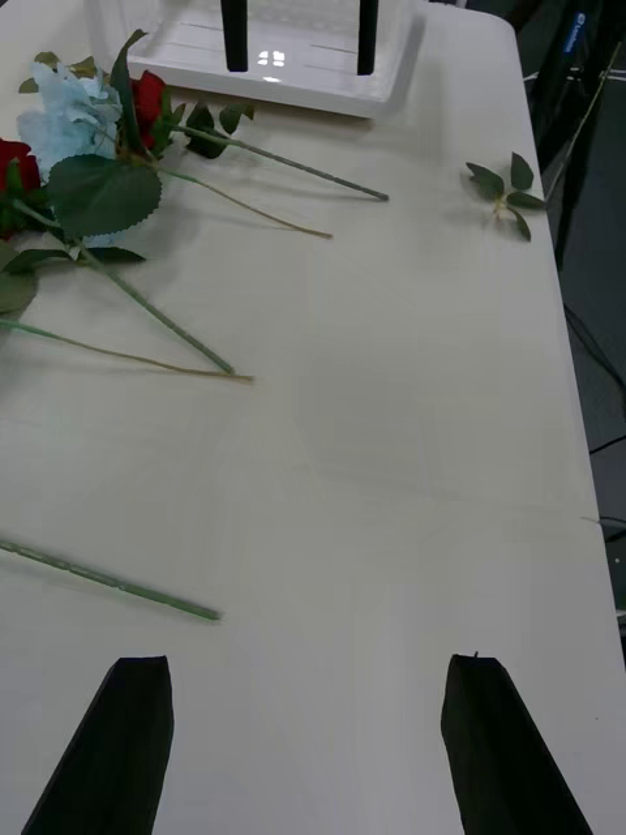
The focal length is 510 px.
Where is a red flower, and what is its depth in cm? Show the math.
Position in the image: (149, 94)
Edge pixels: (148, 72), (148, 148)
Size in pixels = 148 - 72 = 76 px
True size ~ 7.2 cm
Depth = focal length * true size / size in pixels = 510 * 7.2 / 76 = 48.3 cm
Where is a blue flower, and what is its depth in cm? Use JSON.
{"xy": [72, 114], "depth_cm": 44.6}
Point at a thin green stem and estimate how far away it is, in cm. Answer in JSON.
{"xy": [18, 549], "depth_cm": 32.4}
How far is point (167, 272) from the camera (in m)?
0.46
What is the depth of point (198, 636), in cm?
30.9
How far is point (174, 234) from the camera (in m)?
0.49
